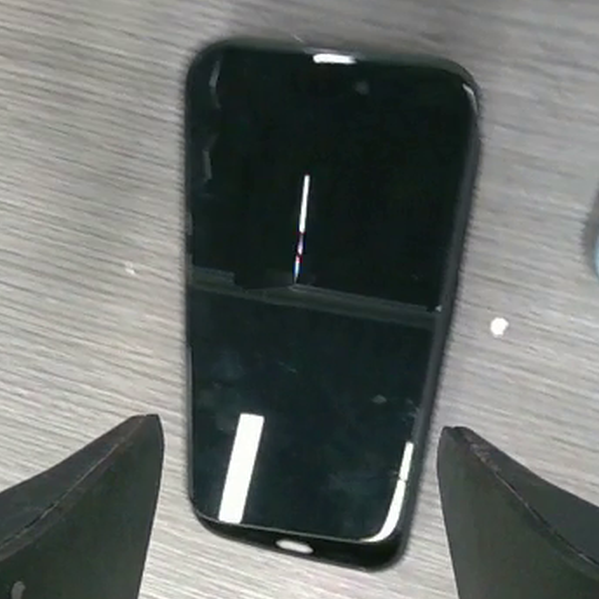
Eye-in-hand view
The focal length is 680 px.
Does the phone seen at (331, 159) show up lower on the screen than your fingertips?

no

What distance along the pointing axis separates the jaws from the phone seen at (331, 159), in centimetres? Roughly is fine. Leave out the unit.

7

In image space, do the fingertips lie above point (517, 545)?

yes

